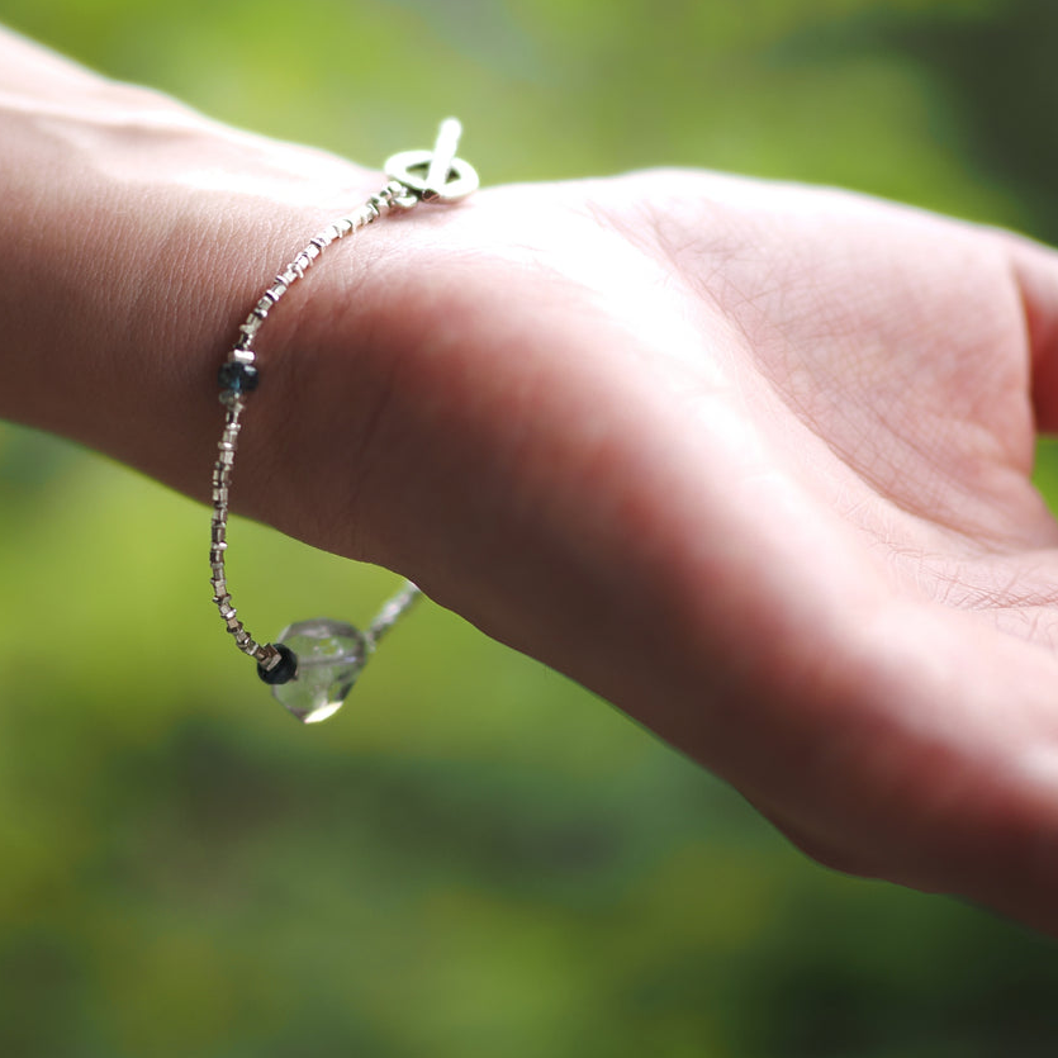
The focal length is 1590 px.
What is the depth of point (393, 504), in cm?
17.2
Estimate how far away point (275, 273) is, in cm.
18.7
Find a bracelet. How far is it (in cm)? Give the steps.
Location: (317, 639)
Edge pixels: (278, 700), (449, 118)
Apparent size = √((449 - 278)² + (700 - 118)²) = 607 px
Real size ≈ 7.5 cm
Distance = focal length · real size / apparent size = 1590 · 7.5 / 607 = 19.6 cm
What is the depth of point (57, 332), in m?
0.19
